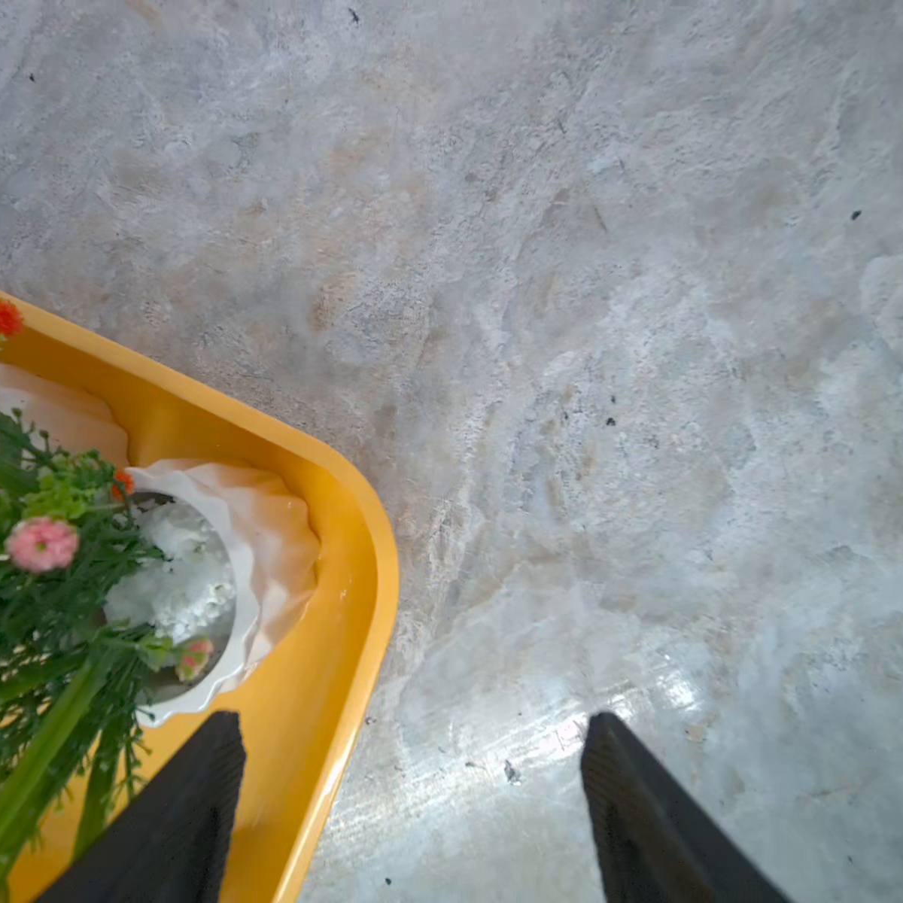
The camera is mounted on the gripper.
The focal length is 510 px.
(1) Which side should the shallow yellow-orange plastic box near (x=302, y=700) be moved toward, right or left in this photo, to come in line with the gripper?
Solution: right
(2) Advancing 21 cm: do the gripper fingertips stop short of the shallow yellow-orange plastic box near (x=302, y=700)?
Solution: No.
